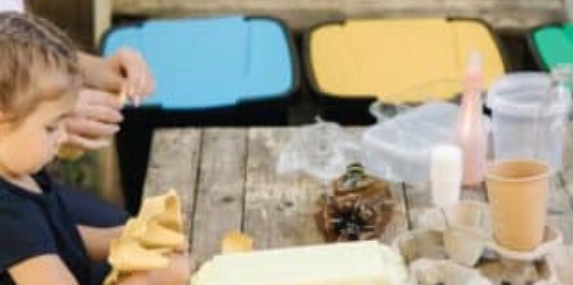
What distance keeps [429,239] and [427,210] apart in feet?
0.73

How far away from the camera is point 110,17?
5.09 m

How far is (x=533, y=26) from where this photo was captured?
507 centimetres

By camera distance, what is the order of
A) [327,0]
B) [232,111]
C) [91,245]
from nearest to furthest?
[91,245] < [232,111] < [327,0]

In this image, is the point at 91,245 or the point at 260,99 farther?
the point at 260,99

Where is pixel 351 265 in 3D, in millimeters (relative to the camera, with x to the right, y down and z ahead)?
(98, 186, 2322)

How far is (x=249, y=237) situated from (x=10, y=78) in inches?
25.9

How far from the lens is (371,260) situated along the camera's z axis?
2328mm

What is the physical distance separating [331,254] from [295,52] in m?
2.23

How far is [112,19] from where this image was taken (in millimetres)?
5155

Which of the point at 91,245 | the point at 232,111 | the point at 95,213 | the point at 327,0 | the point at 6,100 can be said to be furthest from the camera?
the point at 327,0

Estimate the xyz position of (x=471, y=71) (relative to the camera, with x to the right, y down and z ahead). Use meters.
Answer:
(0.37, -0.14, 3.06)

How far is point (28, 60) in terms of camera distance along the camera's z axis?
2.45m

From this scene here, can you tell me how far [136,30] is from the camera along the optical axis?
471 cm

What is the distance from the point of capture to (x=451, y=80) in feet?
12.9

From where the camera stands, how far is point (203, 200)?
314 centimetres

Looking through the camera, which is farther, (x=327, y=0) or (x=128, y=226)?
(x=327, y=0)

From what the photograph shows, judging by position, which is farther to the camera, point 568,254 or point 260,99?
point 260,99

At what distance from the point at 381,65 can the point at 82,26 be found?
6.81ft

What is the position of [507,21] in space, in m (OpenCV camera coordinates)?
(0.73, -0.40, 5.09)

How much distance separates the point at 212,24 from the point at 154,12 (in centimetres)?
50

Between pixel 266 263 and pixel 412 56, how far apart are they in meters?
2.24

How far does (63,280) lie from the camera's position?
2452 mm
